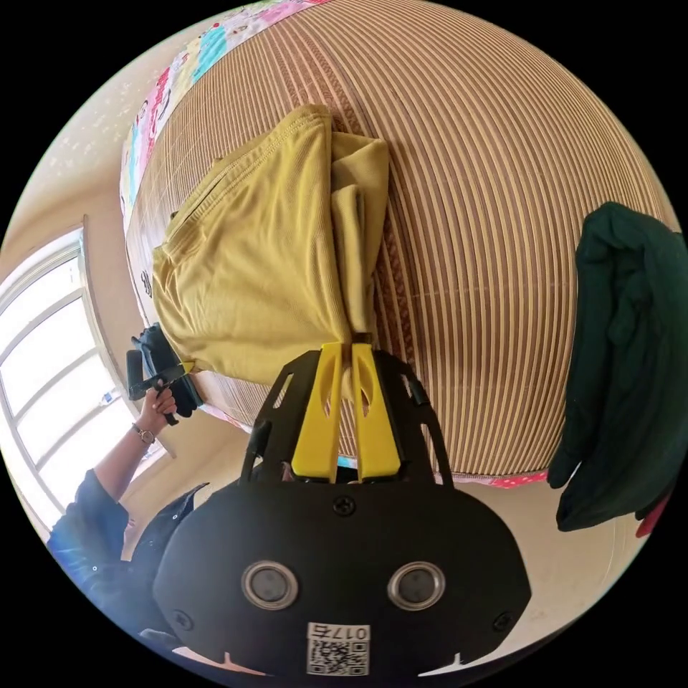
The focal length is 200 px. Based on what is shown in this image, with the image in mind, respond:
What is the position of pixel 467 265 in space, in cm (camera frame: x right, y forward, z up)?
(7.7, 10.2, 5.3)

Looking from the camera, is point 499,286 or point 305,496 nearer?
point 305,496

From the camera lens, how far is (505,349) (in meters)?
0.11

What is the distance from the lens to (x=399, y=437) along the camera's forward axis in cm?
6.8

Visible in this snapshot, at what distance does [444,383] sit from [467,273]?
0.273 feet

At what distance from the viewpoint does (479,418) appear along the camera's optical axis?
0.464 feet

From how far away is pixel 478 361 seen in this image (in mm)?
124

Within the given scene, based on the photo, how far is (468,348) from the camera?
12.4 cm

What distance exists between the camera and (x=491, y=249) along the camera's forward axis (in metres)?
0.09

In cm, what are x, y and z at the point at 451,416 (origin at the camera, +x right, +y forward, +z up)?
(9.5, 15.5, -5.6)

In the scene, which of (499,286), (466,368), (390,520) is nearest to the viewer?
(390,520)

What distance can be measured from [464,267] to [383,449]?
0.368 feet

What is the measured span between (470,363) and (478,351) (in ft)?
0.04

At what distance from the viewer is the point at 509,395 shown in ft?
0.40

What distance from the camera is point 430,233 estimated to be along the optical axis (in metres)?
0.10

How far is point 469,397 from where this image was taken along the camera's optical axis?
0.14 metres

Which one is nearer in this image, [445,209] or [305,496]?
[305,496]

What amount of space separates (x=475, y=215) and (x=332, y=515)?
0.502ft

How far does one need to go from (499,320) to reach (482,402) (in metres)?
0.07

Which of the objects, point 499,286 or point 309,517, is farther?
point 499,286

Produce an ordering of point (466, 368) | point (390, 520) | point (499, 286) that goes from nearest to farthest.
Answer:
point (390, 520)
point (499, 286)
point (466, 368)

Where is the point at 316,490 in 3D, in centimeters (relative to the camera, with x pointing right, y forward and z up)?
(-0.7, 4.8, -3.8)

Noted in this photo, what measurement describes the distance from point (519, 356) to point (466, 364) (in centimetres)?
4.1
